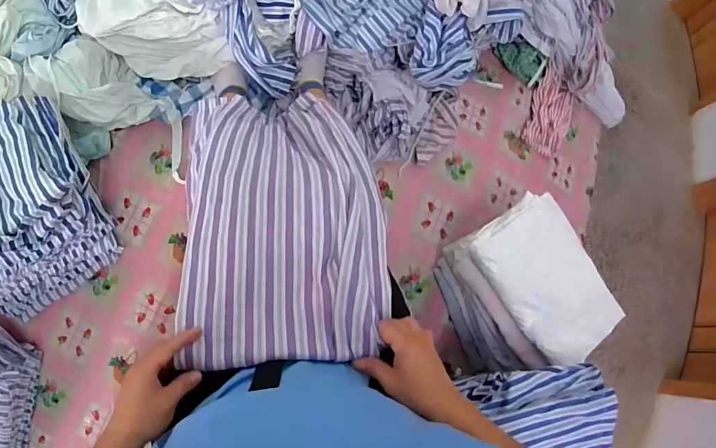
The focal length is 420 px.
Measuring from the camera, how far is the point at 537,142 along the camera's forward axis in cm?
105.5

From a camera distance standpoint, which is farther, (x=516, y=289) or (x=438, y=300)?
(x=438, y=300)

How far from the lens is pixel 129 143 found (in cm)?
82.3

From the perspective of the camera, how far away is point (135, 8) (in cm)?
68.6

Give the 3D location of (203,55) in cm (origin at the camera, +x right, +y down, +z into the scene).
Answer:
(-29.6, -34.0, 75.8)

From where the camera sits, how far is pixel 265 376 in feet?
1.378

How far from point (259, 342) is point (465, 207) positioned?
0.667 meters

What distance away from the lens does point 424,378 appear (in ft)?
1.379

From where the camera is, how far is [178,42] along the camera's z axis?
729mm

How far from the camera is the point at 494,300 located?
0.749 metres

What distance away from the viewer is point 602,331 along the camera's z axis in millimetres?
692

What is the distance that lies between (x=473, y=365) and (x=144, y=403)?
739 mm

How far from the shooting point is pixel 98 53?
28.73 inches

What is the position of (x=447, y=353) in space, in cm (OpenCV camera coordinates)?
(21.4, 29.1, 92.3)

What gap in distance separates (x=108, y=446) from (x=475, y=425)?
0.363 metres

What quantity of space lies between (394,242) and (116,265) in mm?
598

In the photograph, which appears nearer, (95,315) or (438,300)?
(95,315)

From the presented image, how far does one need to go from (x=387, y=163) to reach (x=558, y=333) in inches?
20.15

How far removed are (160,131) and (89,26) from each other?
0.962 feet

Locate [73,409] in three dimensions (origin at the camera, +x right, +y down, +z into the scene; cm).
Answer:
(-60.1, 42.0, 70.6)

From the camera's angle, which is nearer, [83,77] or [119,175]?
[83,77]
